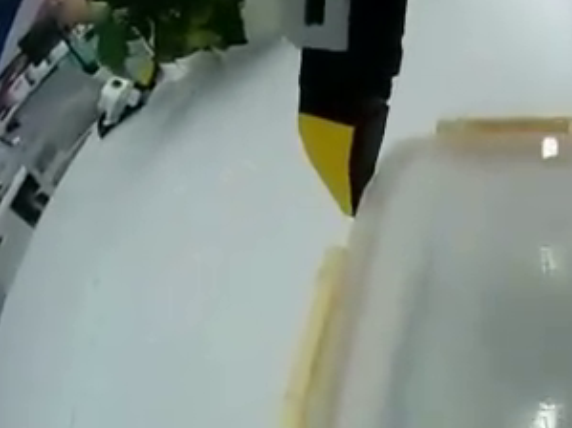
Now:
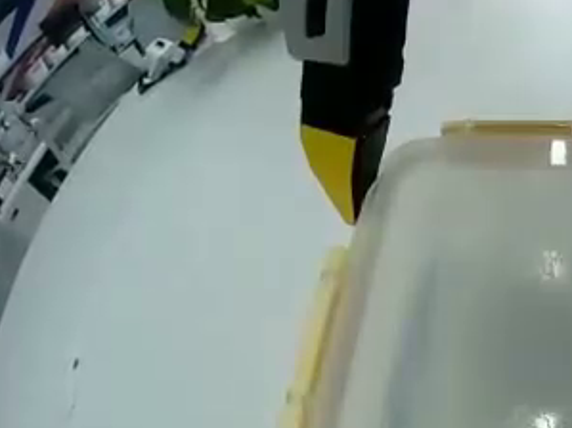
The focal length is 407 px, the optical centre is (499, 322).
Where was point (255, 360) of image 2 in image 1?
out of view
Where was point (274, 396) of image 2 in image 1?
out of view
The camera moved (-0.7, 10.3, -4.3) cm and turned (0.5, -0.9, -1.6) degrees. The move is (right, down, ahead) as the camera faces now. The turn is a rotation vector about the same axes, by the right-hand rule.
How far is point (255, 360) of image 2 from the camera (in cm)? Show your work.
Match in image 1: out of view, so can't triangulate
Depth by eye ~ 19.7 cm
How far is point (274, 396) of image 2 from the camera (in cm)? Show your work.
Match in image 1: out of view, so can't triangulate
Depth by eye ~ 18.6 cm
